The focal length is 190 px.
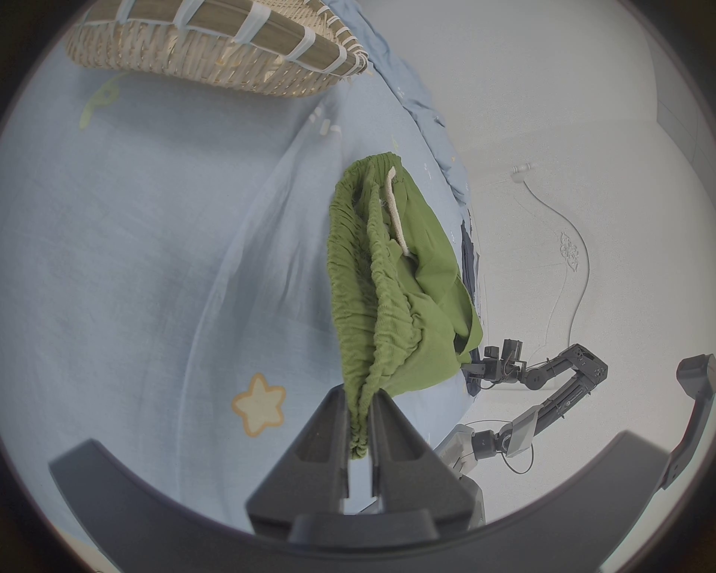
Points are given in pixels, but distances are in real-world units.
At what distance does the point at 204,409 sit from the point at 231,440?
0.025 m

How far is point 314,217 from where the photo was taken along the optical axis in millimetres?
149

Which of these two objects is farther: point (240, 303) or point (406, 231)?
point (406, 231)

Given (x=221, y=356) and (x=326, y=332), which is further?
(x=326, y=332)

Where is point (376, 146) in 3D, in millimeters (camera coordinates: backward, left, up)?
(-255, -28, 212)

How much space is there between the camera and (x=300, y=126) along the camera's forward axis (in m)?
0.142

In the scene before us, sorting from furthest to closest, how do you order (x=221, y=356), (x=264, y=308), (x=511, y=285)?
(x=511, y=285) > (x=264, y=308) > (x=221, y=356)

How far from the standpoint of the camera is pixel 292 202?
134 millimetres

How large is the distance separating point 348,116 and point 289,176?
0.534 feet

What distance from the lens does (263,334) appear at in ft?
0.351

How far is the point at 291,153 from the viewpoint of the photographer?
13.4 cm

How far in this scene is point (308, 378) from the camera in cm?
12.7

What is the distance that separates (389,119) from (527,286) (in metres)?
0.999

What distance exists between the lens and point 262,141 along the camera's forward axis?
0.113 meters

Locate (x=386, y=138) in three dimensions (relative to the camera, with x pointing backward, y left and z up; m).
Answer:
(-0.292, -0.051, 0.264)

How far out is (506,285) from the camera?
0.878 metres

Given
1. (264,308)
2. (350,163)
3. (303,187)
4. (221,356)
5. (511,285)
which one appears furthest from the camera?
(511,285)

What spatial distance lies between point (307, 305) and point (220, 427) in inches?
3.71

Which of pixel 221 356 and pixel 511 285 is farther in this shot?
pixel 511 285

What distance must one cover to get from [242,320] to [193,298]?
0.029 metres

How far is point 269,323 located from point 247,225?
6.1cm

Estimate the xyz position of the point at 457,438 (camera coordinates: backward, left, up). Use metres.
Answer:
(-0.413, -0.275, -0.422)

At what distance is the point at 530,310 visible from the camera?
0.761 metres
